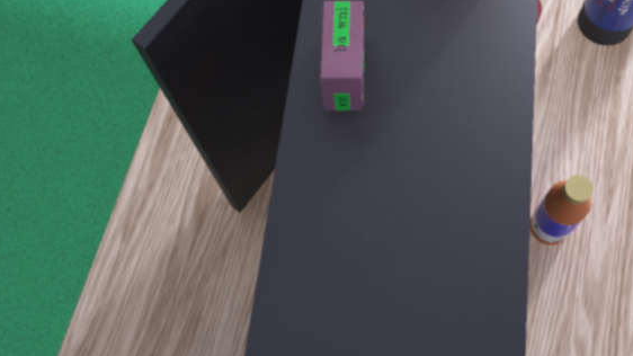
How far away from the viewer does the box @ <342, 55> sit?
0.504 m
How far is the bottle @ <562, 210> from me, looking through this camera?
0.841 m
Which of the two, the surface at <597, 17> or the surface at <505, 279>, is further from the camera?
the surface at <597, 17>
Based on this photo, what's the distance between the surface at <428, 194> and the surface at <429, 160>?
0.025 m
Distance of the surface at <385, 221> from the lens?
0.518 m
